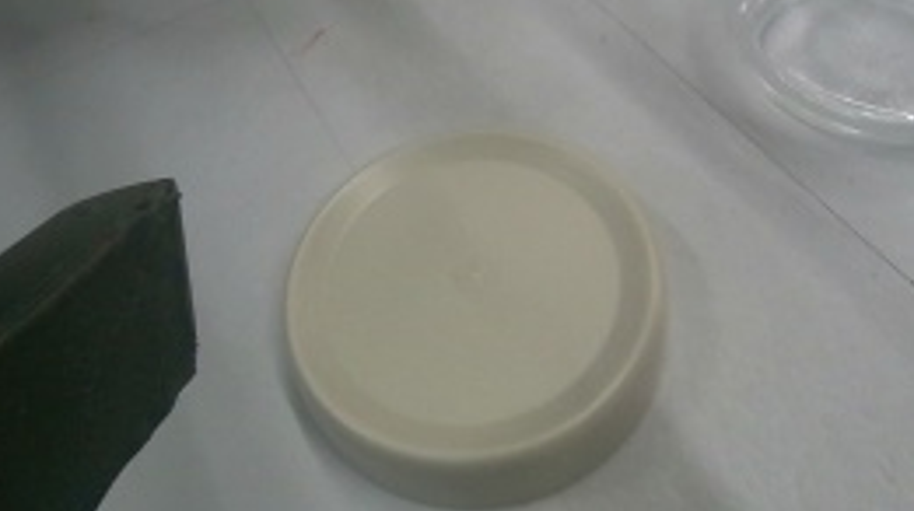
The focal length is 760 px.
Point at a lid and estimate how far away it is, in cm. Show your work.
Pixel: (481, 313)
Opposite edges: (290, 356), (659, 290)
Size in pixels = sqrt((659 - 290)^2 + (356 - 290)^2) = 375 px
Physical size: about 7.6 cm
Distance from the camera = focal length * physical size / size in pixels = 760 * 7.6 / 375 = 15.4 cm
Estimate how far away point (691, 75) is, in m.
0.216
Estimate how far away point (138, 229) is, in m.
0.076
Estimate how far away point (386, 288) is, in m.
0.162
